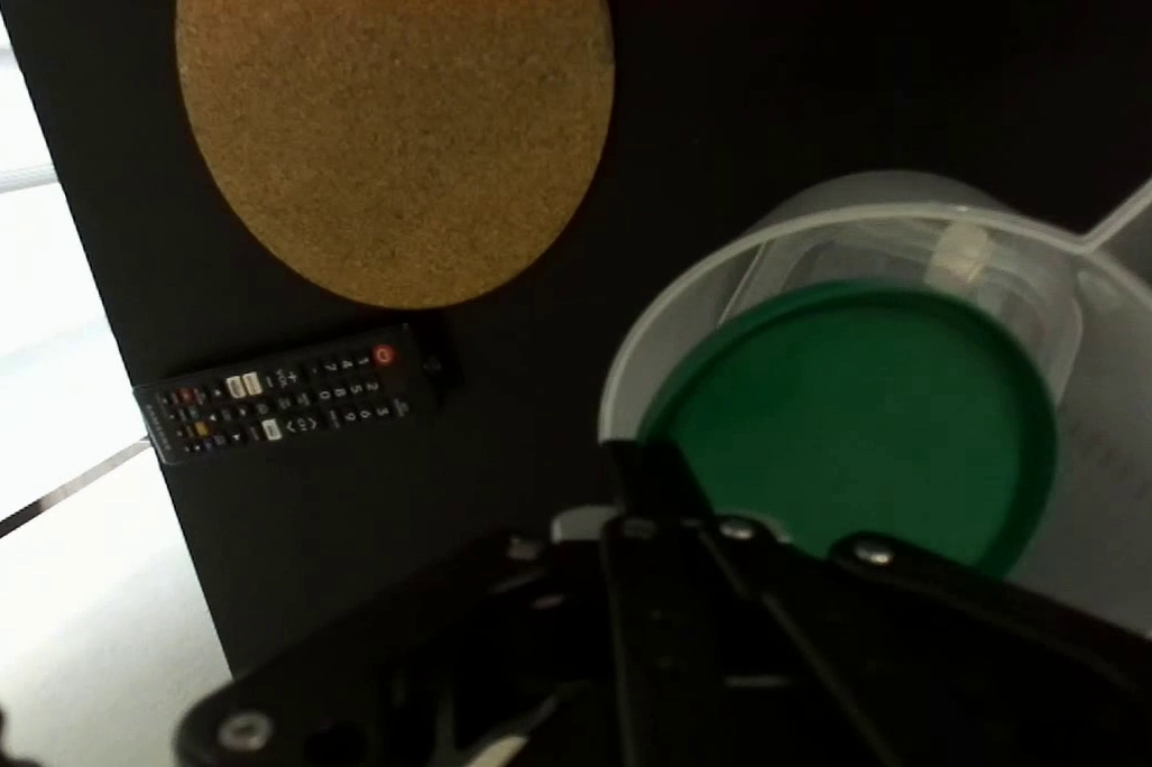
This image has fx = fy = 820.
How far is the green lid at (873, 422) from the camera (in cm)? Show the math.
Physical size: about 8.6 cm
Edge pixels: (656, 398), (1056, 443)
Apparent size = sqrt((1056 - 656)^2 + (443 - 398)^2) = 403 px
Depth = focal length * physical size / apparent size = 820 * 8.6 / 403 = 17.5 cm
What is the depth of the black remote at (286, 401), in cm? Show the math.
Physical size: about 4.1 cm
Edge pixels: (275, 354), (295, 438)
Apparent size = sqrt((295 - 275)^2 + (438 - 354)^2) = 86 px
Depth = focal length * physical size / apparent size = 820 * 4.1 / 86 = 39.1 cm
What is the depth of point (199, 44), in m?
0.335
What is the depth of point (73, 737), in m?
0.606
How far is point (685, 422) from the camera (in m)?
0.189
